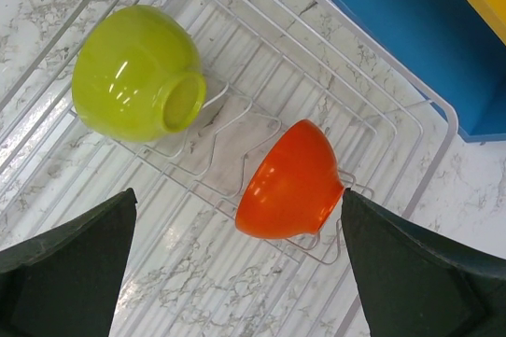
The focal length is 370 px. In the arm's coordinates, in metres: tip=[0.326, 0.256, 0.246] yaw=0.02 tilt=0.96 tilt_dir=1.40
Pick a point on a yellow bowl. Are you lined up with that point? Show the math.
Yellow bowl: at (138, 86)
Spot straight below the gripper: (180, 185)
Error right in the picture ≈ -0.041 m
Error up in the picture ≈ 0.073 m
Picture right, in the arm's axes = (cos(yaw), sin(yaw)) = (cos(0.02), sin(0.02)) = (1.000, 0.020)
Picture up, in the arm's axes = (-sin(yaw), cos(yaw)) = (-0.020, 1.000)
Move = error right · picture right + error up · picture up = -0.041 · (1.000, 0.020) + 0.073 · (-0.020, 1.000) = (-0.042, 0.072) m
New position = tip + move = (0.326, 0.256) + (-0.042, 0.072) = (0.284, 0.328) m
Length of the move = √((-0.042)² + 0.072²) = 0.083 m
Lined up (within 0.02 m)? 0.083 ≥ 0.02, so no
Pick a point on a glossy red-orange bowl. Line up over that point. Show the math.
Glossy red-orange bowl: at (294, 190)
Spot straight below the gripper: (180, 185)
Error right in the picture ≈ 0.073 m
Error up in the picture ≈ -0.001 m
Picture right, in the arm's axes = (cos(yaw), sin(yaw)) = (cos(0.02), sin(0.02)) = (1.000, 0.020)
Picture up, in the arm's axes = (-sin(yaw), cos(yaw)) = (-0.020, 1.000)
Move = error right · picture right + error up · picture up = 0.073 · (1.000, 0.020) + (-0.001) · (-0.020, 1.000) = (0.073, 0.000) m
New position = tip + move = (0.326, 0.256) + (0.073, 0.000) = (0.399, 0.256) m
Length of the move = √(0.073² + 0.000²) = 0.073 m
Already lined up (within 0.02 m)? 0.073 ≥ 0.02, so no
